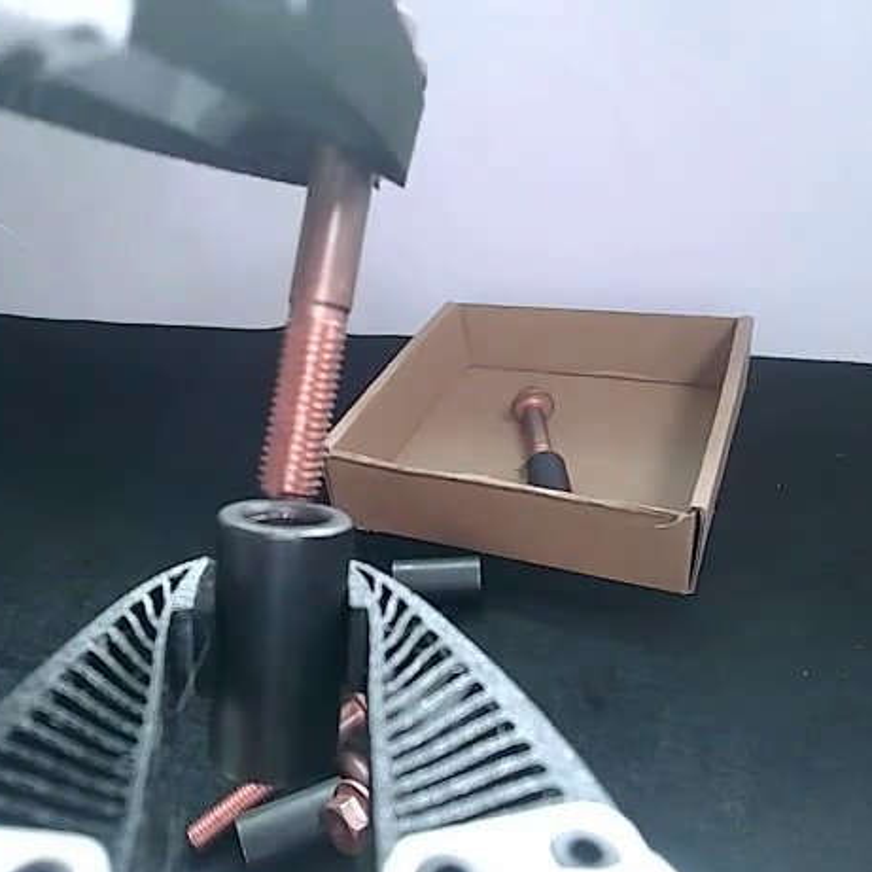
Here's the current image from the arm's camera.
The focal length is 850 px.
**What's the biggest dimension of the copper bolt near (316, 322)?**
About 5 cm.

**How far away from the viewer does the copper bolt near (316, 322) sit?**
About 12 cm.

